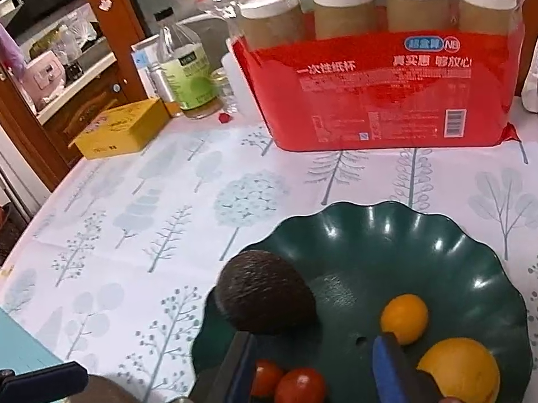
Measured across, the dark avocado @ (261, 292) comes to 2.5 in.
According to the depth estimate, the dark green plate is 11.0 in from the camera.
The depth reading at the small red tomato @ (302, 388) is 7.9 in.
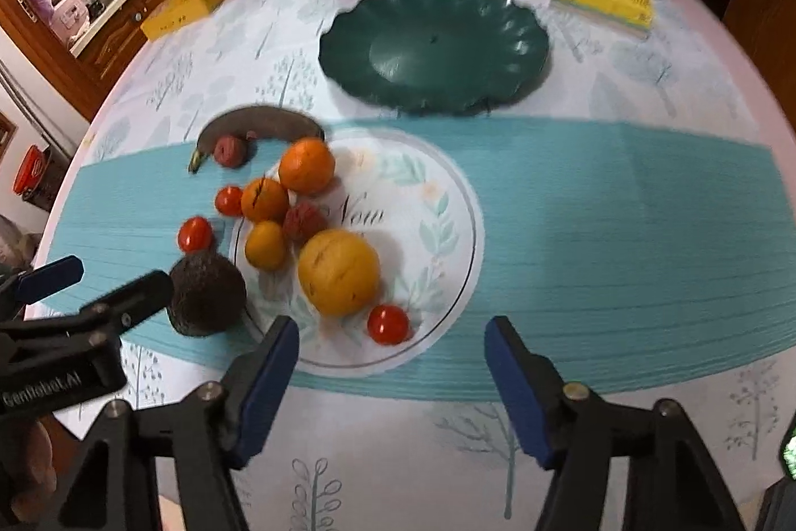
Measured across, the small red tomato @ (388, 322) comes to 1.0 in.
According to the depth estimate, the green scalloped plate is 12.8 in from the camera.
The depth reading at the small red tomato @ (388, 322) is 8.1 in.
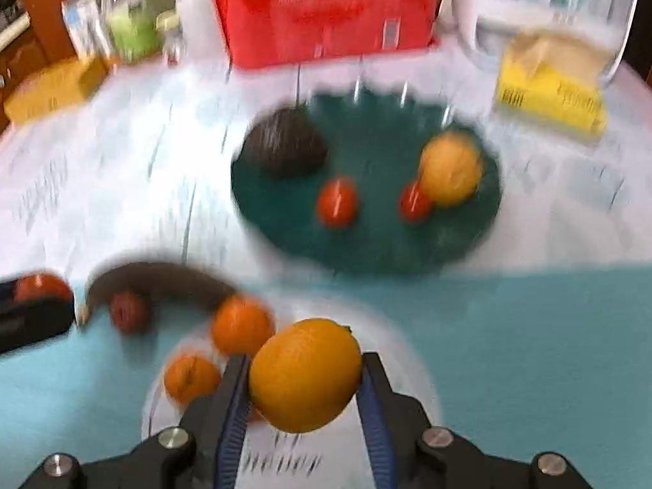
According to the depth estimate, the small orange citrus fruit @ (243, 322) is 9.5 in from the camera.
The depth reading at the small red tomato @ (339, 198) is 11.8 in.
